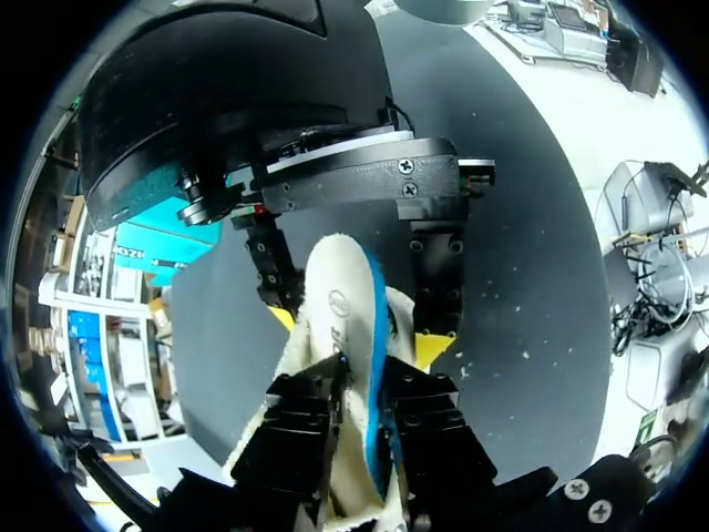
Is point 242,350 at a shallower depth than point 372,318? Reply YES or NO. NO
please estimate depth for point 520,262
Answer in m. 0.119
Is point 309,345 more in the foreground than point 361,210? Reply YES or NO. YES
